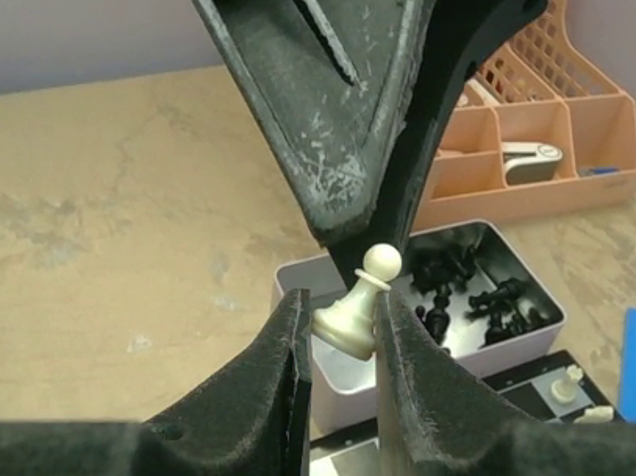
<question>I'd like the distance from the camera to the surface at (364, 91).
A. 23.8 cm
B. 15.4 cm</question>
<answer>B. 15.4 cm</answer>
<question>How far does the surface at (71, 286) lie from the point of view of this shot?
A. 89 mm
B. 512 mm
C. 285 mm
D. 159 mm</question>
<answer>B. 512 mm</answer>
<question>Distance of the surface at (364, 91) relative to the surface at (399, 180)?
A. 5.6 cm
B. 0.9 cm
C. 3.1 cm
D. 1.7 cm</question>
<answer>C. 3.1 cm</answer>
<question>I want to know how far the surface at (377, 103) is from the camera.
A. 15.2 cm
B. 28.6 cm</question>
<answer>A. 15.2 cm</answer>
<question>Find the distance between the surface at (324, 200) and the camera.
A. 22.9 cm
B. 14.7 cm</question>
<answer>B. 14.7 cm</answer>
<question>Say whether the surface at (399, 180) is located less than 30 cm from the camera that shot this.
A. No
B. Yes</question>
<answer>B. Yes</answer>
